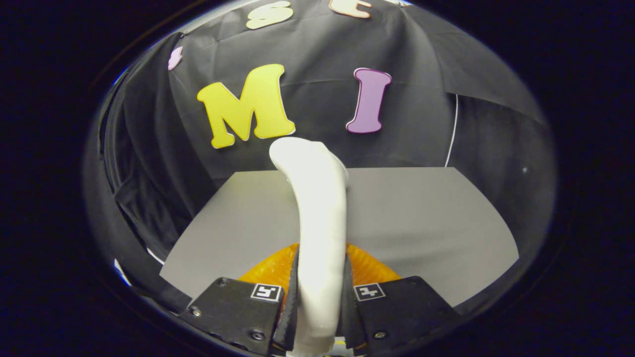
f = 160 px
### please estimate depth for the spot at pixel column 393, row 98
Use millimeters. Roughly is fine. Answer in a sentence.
It's about 486 millimeters away.

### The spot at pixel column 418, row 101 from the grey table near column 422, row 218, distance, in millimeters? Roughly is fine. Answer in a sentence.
It comes to 532 millimeters.

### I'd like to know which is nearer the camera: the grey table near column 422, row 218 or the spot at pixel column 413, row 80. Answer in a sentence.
The grey table near column 422, row 218 is nearer.

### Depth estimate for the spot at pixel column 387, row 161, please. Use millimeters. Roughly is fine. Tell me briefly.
660 millimeters from the camera.

